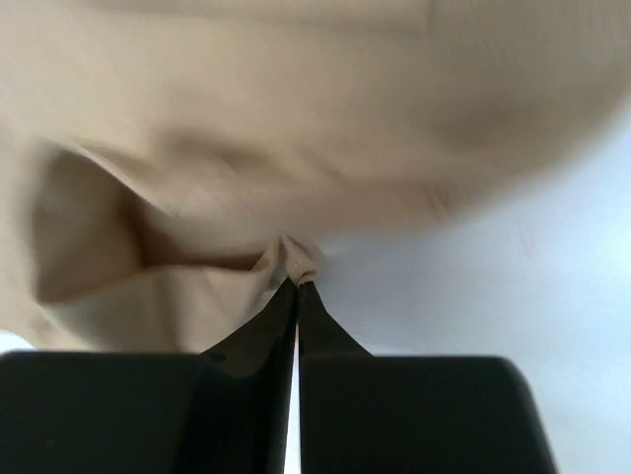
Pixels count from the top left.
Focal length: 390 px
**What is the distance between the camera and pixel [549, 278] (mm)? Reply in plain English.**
124 mm or so.

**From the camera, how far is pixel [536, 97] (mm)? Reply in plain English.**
94 mm.

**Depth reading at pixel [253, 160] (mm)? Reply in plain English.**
It's 120 mm away.

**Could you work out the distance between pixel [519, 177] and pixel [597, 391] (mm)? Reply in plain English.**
102 mm or so.

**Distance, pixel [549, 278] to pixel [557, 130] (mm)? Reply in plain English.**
The distance is about 50 mm.

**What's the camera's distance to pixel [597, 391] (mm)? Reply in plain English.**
The depth is 149 mm.

